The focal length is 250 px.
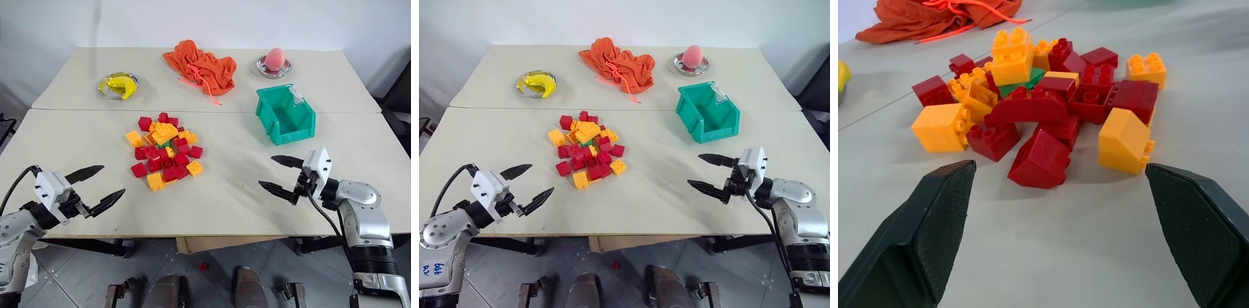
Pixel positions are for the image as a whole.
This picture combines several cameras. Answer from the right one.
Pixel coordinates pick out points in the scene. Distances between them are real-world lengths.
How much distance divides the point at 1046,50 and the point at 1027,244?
0.19m

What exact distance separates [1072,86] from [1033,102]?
3.6cm

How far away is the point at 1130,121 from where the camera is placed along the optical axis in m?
0.16

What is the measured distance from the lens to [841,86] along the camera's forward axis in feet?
1.07

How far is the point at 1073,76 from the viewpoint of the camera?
0.664 ft

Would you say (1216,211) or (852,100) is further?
(852,100)

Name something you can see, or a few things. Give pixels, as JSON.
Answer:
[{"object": "green block", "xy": [1033, 77]}]

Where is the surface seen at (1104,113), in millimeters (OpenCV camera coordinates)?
(46, -31, 191)

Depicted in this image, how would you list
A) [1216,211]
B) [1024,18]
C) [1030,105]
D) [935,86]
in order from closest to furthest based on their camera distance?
[1216,211] → [1030,105] → [935,86] → [1024,18]

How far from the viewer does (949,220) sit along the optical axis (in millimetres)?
74

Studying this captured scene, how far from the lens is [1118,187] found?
15.9 centimetres

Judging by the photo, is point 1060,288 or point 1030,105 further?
point 1030,105

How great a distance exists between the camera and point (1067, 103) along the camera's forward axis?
0.20 m

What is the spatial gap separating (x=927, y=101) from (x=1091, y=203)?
0.19 metres

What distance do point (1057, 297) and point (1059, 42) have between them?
0.22 m

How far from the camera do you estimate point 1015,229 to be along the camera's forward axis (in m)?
0.15

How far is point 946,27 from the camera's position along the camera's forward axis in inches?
19.92

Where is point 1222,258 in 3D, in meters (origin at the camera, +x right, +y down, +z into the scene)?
(0.044, 0.025, 0.061)
